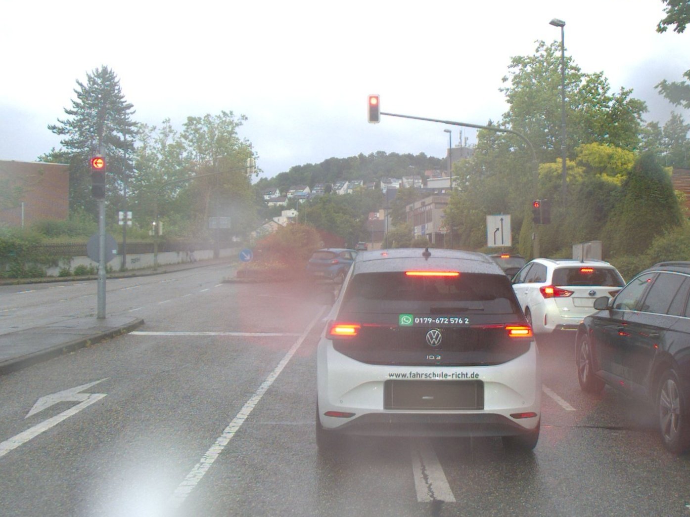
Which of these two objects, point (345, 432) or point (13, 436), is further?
point (13, 436)

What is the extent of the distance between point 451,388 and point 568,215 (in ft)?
87.8

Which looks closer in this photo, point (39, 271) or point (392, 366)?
point (392, 366)

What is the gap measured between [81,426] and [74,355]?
5.04 meters

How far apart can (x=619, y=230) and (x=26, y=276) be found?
3108 centimetres

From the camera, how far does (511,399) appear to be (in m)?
5.70

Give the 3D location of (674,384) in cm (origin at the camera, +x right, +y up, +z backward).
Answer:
(264, -97, -624)

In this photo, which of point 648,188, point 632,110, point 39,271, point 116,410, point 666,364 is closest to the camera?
point 666,364

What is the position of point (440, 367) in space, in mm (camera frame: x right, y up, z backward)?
(684, -740, -5656)

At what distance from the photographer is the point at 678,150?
7397 cm

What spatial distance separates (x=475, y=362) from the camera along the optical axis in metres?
5.84

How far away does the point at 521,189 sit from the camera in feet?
147

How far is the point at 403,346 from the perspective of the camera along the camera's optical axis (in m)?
5.79

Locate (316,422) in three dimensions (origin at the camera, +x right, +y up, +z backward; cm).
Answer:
(-20, -113, -579)

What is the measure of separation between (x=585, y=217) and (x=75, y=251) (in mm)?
29923

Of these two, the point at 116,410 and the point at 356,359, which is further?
the point at 116,410

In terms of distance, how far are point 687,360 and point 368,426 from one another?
246 centimetres

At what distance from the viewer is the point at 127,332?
14915mm

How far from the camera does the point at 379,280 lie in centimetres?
593

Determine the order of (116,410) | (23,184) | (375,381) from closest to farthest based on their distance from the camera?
1. (375,381)
2. (116,410)
3. (23,184)

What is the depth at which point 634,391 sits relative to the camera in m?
7.43

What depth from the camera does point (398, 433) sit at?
224 inches

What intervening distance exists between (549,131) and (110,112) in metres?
46.3
